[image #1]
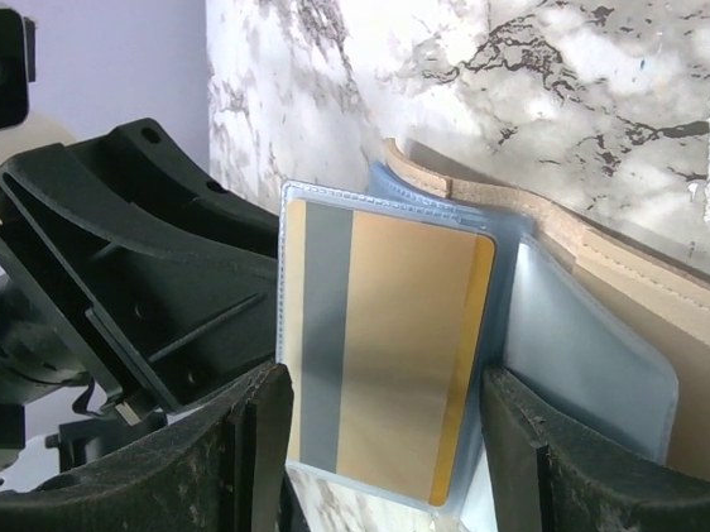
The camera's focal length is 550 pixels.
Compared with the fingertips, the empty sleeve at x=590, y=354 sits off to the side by 4.4 cm to the right.
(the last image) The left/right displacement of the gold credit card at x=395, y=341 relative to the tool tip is 0.4 cm to the right.
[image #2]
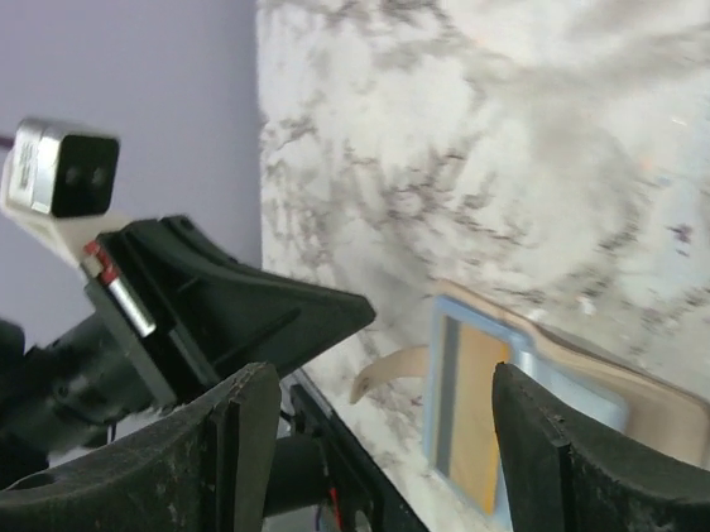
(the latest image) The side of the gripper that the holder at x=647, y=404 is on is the right.
